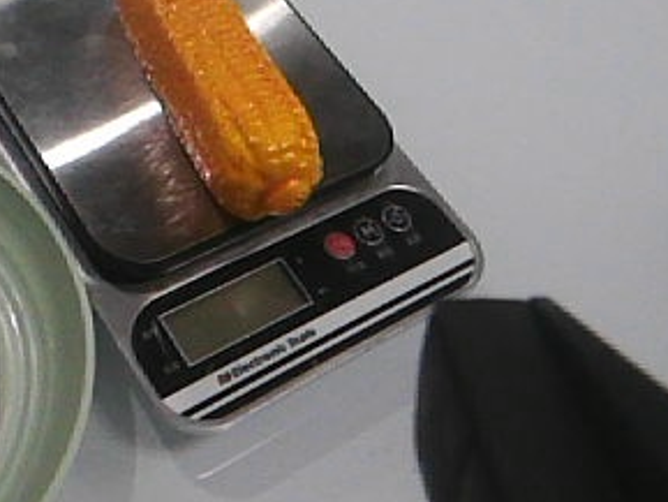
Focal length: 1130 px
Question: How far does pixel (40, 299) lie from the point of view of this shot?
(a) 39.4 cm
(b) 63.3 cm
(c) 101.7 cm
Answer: (a) 39.4 cm

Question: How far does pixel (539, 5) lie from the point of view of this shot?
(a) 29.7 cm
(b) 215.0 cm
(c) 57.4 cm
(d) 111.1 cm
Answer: (c) 57.4 cm

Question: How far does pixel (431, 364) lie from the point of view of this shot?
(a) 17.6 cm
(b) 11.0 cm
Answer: (b) 11.0 cm

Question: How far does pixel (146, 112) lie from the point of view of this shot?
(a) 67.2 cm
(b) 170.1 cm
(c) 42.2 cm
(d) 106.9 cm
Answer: (c) 42.2 cm

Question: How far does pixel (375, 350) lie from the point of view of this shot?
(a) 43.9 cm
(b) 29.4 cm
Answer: (a) 43.9 cm

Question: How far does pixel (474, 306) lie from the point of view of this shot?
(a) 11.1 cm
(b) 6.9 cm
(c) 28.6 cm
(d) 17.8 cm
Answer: (a) 11.1 cm

